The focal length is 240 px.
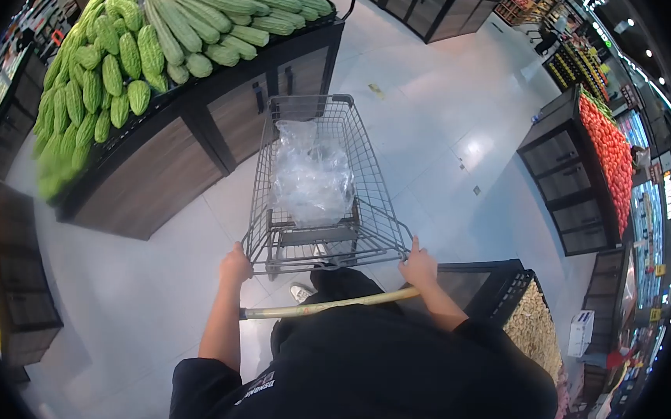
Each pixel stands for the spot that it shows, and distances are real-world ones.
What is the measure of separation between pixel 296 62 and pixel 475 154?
5.132 ft

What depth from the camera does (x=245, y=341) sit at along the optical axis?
1236 mm

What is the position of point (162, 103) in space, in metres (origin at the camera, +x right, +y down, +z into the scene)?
(-0.604, -0.363, 0.608)

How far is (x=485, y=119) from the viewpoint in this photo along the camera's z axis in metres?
1.823

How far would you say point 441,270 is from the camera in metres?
1.136

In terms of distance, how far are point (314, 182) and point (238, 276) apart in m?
0.533

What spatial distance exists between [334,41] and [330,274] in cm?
101.8

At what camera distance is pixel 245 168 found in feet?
4.555

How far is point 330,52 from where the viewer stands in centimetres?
96.9

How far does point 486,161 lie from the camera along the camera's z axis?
168.9 centimetres

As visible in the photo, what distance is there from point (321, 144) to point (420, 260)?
0.697 m

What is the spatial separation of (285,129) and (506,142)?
2.024m

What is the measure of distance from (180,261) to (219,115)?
103.1 cm

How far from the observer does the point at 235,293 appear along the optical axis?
19.05 inches

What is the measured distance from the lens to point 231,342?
1.302ft

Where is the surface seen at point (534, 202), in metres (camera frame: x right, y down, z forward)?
(1.901, -0.042, 1.691)

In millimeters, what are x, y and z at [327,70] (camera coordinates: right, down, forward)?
(-37, -719, 1084)

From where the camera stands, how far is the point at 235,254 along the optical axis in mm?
546
